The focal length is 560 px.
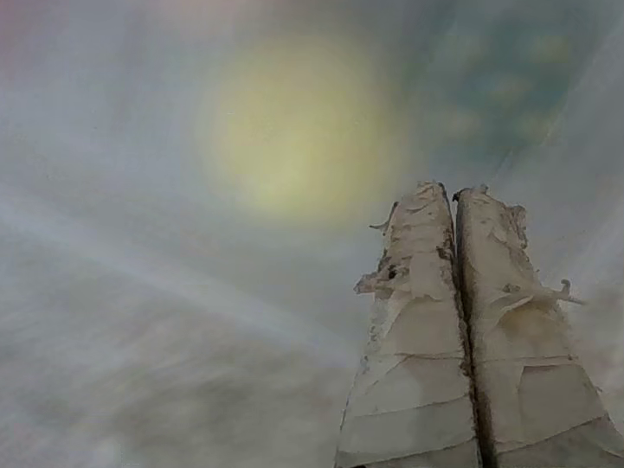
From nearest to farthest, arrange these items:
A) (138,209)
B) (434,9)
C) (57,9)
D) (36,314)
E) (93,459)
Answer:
(434,9) → (57,9) → (138,209) → (36,314) → (93,459)

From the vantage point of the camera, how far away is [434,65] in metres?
0.203

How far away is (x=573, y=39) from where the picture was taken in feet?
0.626

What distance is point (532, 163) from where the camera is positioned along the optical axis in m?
0.214

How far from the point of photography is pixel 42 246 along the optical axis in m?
0.274

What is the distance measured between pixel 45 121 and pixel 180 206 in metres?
0.061

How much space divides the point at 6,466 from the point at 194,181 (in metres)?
0.227

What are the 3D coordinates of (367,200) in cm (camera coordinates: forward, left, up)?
(23.3, -2.4, 1.4)

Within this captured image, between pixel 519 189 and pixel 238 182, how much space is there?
11.6 cm

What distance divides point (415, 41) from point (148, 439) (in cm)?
25.2

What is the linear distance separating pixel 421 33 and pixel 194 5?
82 mm

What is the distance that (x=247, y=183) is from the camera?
240 millimetres

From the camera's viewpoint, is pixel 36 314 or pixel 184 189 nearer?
pixel 184 189

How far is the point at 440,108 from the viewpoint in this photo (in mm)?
210

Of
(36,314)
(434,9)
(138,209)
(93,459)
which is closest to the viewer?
(434,9)

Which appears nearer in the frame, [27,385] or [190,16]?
[190,16]

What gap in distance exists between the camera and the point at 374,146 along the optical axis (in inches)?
8.73

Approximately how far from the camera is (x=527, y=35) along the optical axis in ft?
0.632

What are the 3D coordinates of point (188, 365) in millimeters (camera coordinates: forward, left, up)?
(292, 60, -66)

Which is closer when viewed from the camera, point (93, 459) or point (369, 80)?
point (369, 80)

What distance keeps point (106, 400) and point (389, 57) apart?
23.0cm

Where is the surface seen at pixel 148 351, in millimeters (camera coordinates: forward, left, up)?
(292, 79, -58)

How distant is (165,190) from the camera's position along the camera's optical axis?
0.249m
